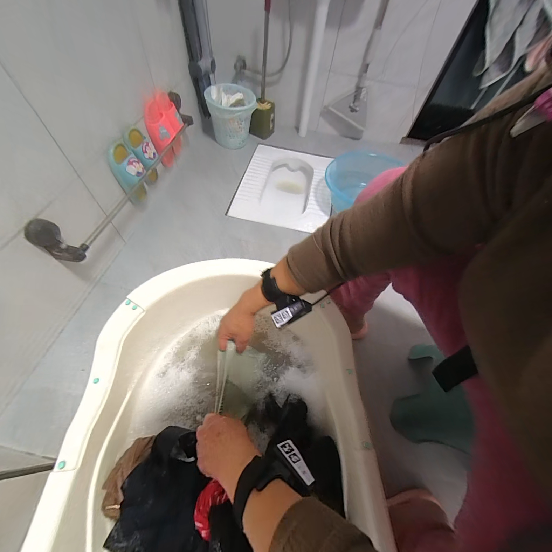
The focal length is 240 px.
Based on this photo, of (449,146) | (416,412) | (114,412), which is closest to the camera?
(449,146)

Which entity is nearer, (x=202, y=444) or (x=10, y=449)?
(x=202, y=444)

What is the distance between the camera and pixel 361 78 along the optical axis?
3.807 ft

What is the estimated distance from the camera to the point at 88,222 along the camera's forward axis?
0.67m

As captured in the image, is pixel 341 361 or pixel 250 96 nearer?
pixel 341 361

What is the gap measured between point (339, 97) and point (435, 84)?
1.555 ft

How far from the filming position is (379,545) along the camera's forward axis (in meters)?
0.31

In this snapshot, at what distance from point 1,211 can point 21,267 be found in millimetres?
234

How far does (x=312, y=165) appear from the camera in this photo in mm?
1315

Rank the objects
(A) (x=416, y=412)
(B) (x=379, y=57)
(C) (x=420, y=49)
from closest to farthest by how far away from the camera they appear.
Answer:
(A) (x=416, y=412) < (C) (x=420, y=49) < (B) (x=379, y=57)

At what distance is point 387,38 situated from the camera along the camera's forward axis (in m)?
1.08

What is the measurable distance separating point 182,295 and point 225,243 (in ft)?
1.34

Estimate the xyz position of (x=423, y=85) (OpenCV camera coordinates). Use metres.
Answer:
(0.705, -0.906, 1.137)

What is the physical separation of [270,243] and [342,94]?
3.001 ft

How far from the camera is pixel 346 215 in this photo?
0.32 metres

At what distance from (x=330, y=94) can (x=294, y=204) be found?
0.59m

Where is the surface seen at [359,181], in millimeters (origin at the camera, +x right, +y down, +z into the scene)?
(392, -442, 1113)

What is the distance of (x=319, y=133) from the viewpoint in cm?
135.9

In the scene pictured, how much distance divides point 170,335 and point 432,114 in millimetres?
1740

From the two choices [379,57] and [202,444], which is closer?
[202,444]

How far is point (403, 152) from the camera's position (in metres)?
1.39

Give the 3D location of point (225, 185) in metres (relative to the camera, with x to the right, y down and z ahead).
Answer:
(-0.237, -0.421, 1.110)

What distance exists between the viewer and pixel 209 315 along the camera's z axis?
0.66 metres
